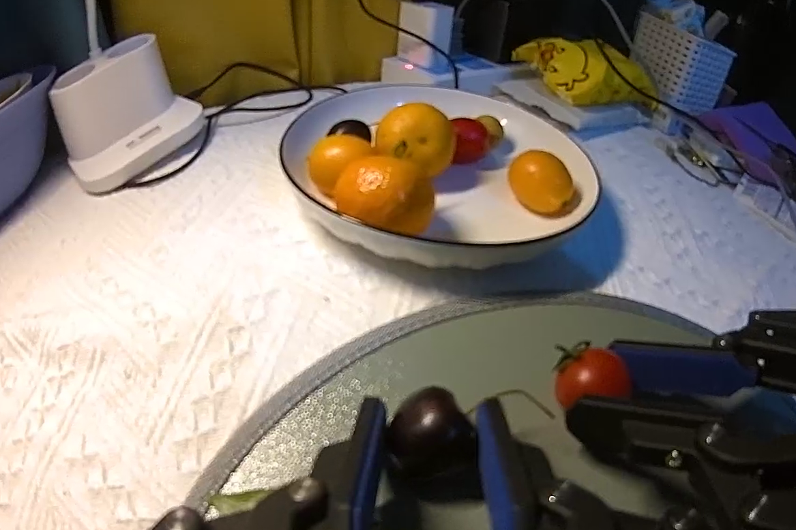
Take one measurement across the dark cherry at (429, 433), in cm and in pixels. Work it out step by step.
Real span ≈ 2.5 cm
Edge pixels: (419, 390), (440, 473)
Span in the image = √((440 - 419)² + (473 - 390)²) = 86 px
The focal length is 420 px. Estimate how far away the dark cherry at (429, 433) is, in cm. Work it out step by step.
Depth = focal length × real span / span in the image = 420 × 2.5 / 86 = 12.2 cm
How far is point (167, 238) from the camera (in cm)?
18.4
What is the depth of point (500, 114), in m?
0.27
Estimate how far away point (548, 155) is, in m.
0.21
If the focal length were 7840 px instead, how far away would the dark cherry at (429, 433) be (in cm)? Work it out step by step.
Depth = focal length × real span / span in the image = 7840 × 2.5 / 86 = 227.9 cm
